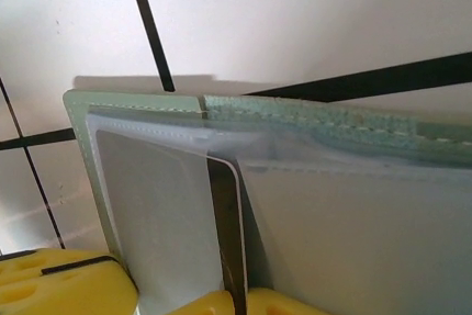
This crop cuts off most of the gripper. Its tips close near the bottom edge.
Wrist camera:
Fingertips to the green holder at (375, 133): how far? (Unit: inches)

2.0 inches

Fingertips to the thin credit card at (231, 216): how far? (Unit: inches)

0.8 inches

